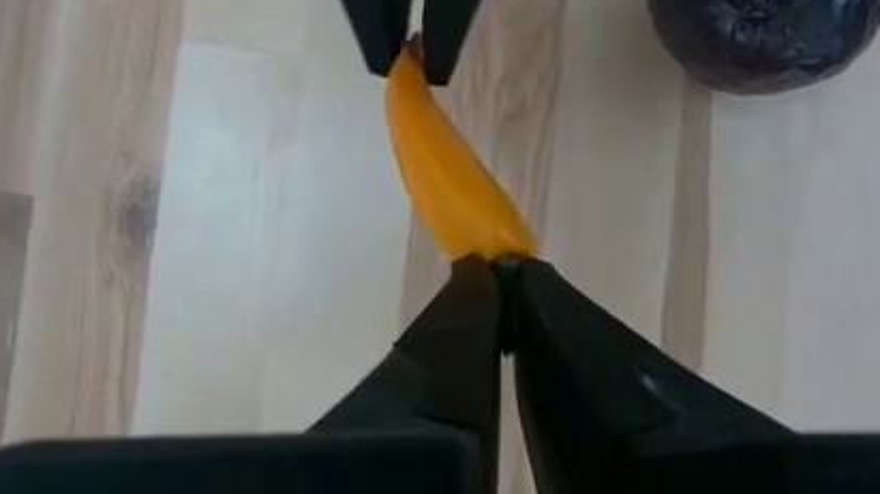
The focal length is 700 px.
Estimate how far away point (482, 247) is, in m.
0.110
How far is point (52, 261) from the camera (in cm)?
23.7
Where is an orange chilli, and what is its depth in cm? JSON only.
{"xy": [454, 184], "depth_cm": 11.6}
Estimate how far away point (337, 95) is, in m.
0.241
